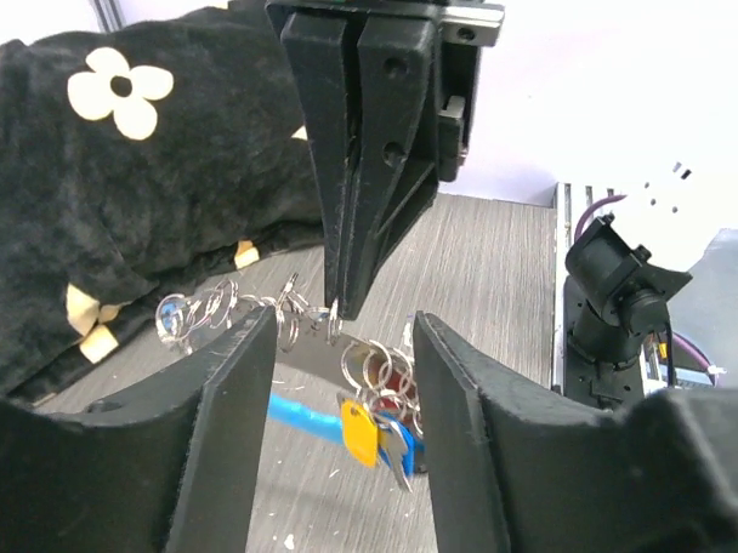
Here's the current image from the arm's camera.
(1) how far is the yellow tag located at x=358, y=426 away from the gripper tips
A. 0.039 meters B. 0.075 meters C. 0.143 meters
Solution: B
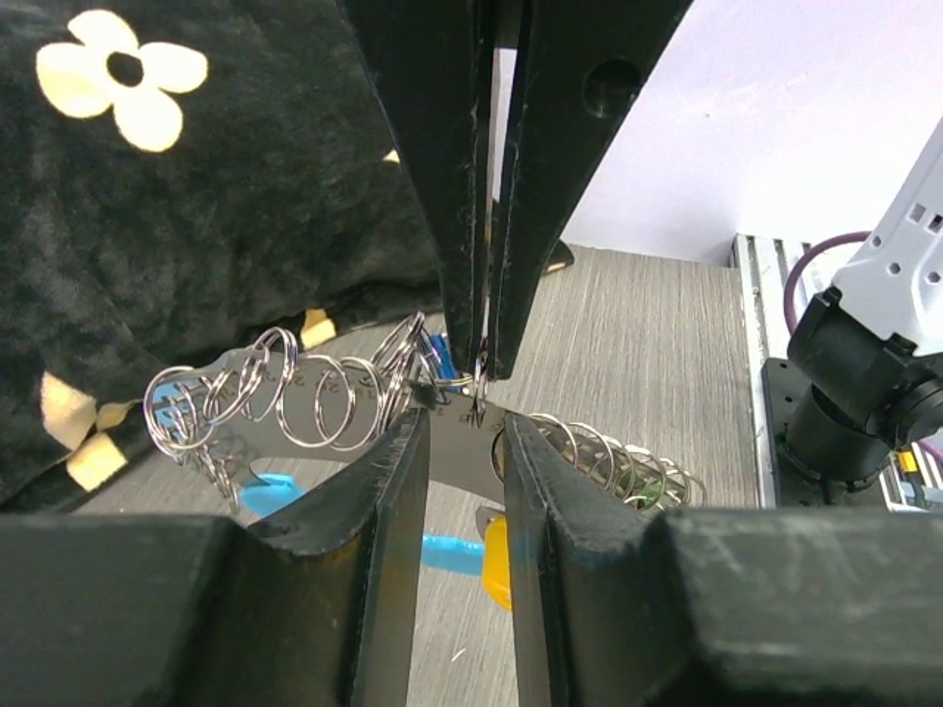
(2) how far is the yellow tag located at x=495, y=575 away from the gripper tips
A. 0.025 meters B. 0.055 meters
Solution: B
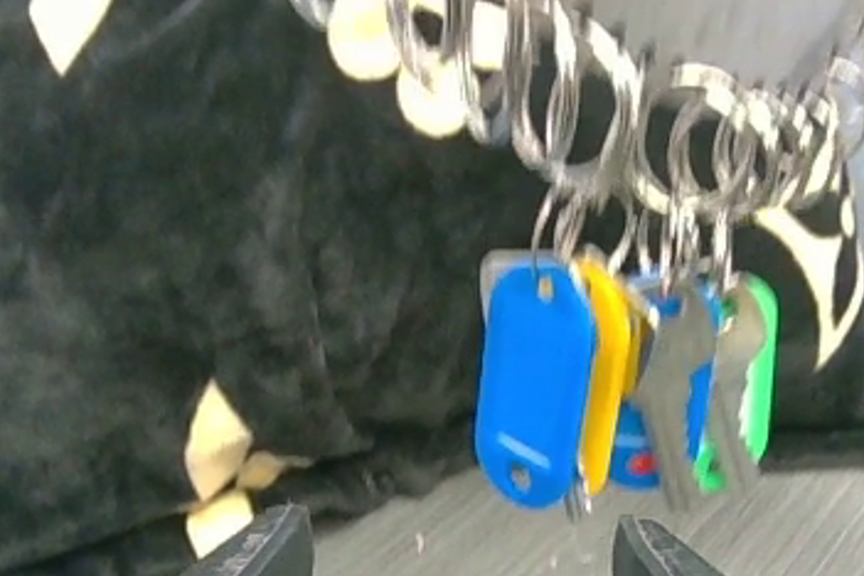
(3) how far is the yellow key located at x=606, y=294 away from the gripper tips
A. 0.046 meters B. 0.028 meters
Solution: A
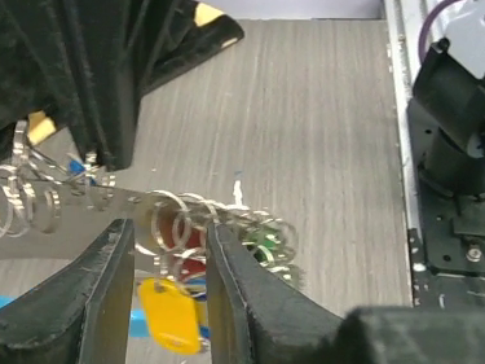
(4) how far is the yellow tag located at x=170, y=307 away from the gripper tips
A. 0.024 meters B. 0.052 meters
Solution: B
